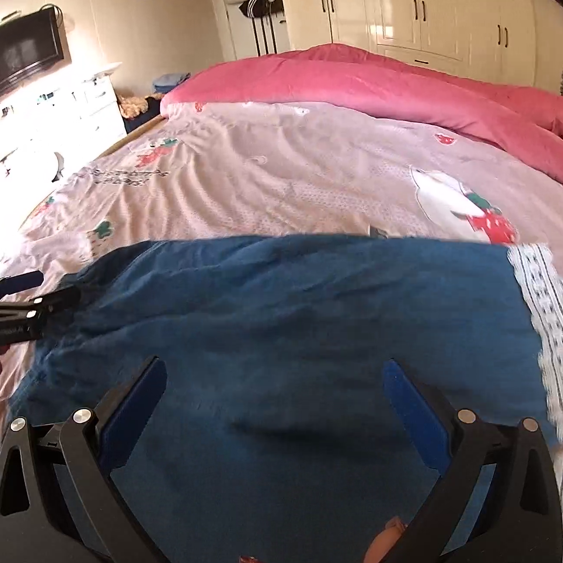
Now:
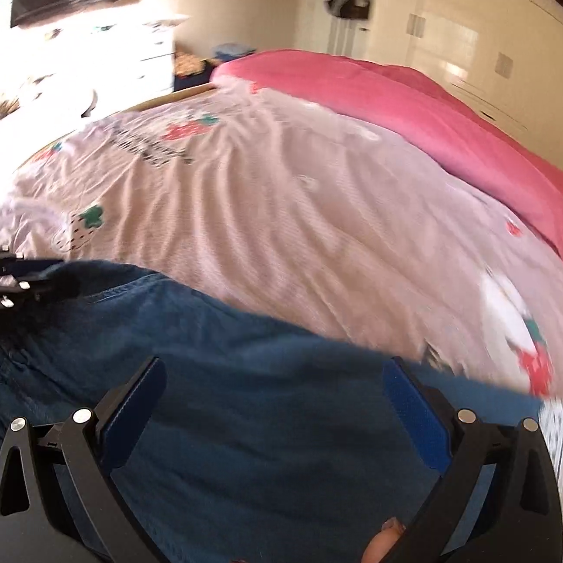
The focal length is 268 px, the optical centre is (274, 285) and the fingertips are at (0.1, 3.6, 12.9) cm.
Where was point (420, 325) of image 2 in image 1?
[365, 217]
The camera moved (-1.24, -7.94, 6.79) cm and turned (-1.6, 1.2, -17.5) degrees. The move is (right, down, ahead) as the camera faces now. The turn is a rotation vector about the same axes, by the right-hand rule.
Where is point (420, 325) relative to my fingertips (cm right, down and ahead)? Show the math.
Same point in image 1: (365, 217)
Lens distortion: too large to triangulate
Depth ≈ 19.1 cm
Right of the camera ≈ 11.8 cm
Down from the camera ≈ 3.2 cm
From the fingertips = (right, down, depth) - fingertips = (11.8, 3.2, 19.1) - (0.1, 3.6, 12.9) = (11.7, -0.4, 6.2) cm
Between the fingers? no
